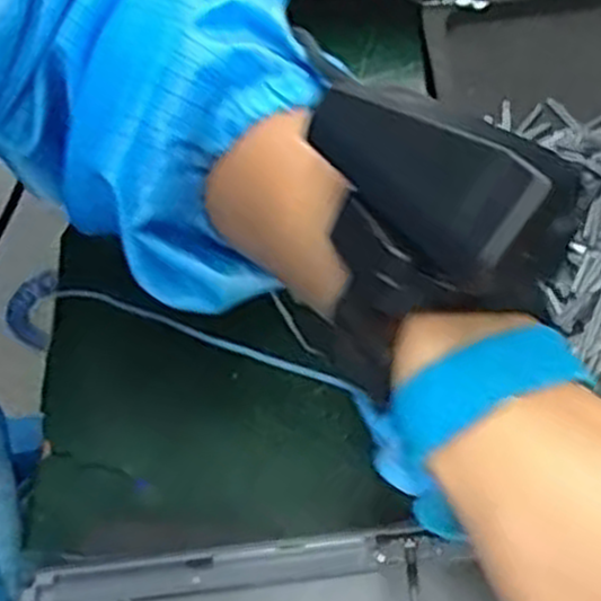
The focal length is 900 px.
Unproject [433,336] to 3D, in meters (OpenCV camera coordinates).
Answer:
(0.033, 0.009, 0.220)

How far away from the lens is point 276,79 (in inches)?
10.77

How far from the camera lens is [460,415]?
0.211 meters

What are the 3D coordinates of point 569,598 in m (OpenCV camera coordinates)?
(0.057, 0.063, 0.182)

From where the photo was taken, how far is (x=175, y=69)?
26.6 cm

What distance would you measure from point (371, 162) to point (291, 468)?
16.6 cm

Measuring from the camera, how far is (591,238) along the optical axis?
34.7 centimetres

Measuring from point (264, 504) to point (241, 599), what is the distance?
0.050 meters

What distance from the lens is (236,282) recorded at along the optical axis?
307 mm

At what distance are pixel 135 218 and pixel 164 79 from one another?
41mm

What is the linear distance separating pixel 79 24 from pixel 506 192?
6.35 inches

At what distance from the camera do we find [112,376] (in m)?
0.370

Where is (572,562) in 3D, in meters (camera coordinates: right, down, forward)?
(0.057, 0.055, 0.182)

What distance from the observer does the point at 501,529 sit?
7.77 inches

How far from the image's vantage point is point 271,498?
0.343m

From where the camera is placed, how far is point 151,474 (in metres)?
0.352
